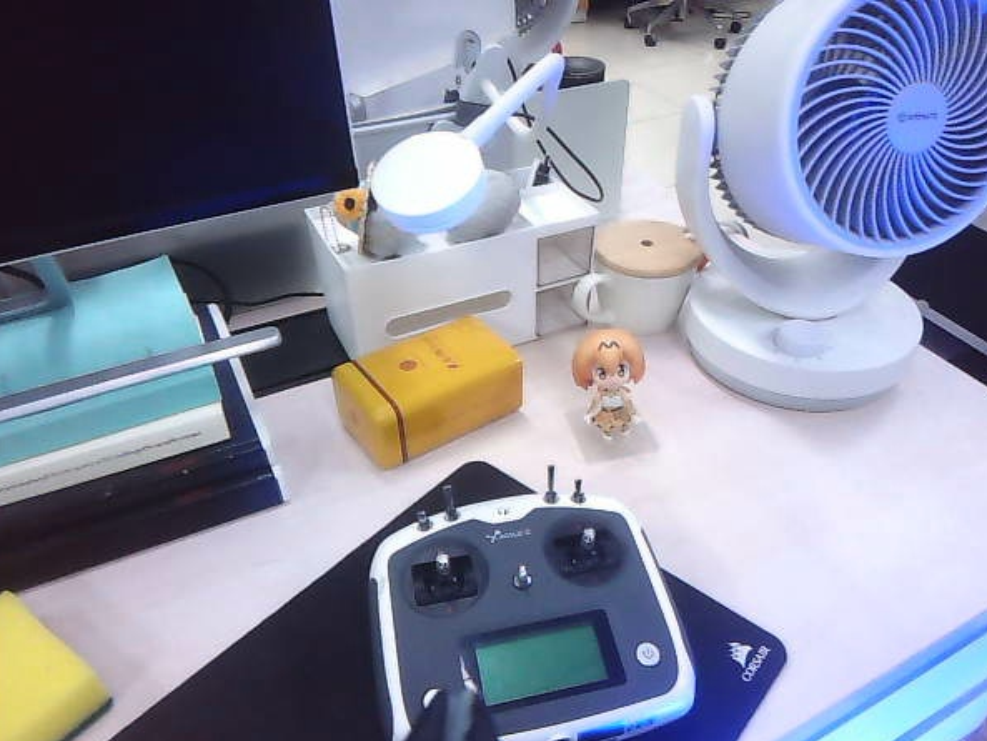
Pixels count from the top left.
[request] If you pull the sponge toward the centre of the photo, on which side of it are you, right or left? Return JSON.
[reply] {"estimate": "right"}
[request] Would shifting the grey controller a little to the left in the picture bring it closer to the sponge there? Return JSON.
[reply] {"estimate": "yes"}
